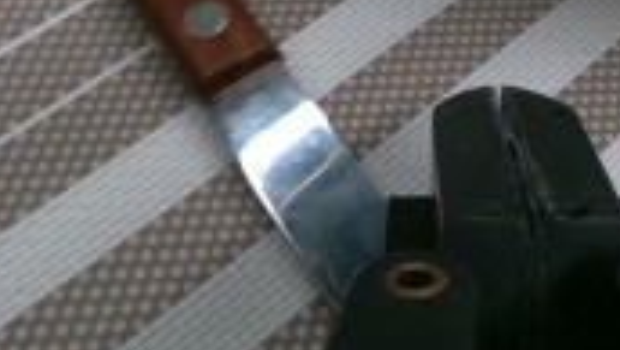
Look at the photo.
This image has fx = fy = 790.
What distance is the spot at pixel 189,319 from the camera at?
11cm

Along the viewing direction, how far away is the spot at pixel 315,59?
12cm

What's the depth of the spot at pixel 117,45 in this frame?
12cm

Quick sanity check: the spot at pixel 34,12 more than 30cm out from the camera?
no

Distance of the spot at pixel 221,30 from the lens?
12cm

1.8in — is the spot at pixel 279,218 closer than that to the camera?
no

